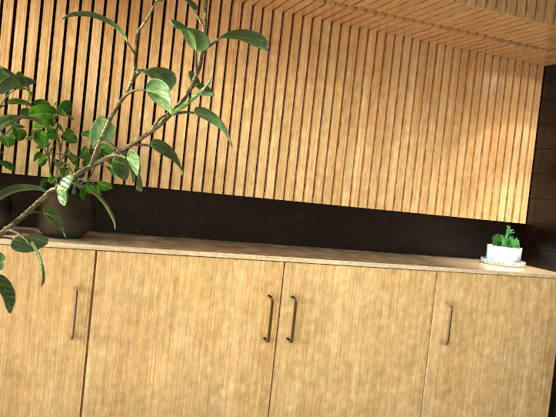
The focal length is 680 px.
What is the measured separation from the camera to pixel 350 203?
5489 mm

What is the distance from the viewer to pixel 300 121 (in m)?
5.29

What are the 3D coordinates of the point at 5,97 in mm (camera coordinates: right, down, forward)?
(-1700, -696, 4398)

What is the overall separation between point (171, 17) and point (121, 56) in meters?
0.46

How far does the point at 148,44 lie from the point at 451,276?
2849 millimetres

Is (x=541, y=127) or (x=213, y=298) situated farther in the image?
(x=541, y=127)

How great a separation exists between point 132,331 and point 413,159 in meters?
2.67

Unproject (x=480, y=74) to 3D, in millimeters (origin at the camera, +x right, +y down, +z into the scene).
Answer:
(1739, -1155, 5767)

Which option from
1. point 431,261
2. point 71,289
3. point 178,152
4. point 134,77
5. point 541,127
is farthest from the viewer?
point 541,127

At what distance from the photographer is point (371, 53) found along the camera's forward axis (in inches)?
214

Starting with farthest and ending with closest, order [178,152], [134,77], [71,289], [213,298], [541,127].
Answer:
[541,127]
[178,152]
[213,298]
[71,289]
[134,77]

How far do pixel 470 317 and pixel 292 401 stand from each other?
153cm

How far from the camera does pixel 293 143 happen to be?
529 cm

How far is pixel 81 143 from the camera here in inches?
192

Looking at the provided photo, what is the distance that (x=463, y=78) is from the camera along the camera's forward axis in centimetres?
572

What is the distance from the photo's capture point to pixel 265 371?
15.4ft

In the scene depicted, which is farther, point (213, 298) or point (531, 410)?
point (531, 410)

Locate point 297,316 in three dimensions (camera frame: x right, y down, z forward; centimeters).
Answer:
(14, 75, 475)

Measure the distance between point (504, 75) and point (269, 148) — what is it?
7.31 ft

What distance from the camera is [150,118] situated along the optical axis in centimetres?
495

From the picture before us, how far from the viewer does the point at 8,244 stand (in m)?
4.14

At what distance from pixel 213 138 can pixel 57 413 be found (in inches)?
84.4

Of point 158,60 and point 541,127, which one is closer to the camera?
point 158,60
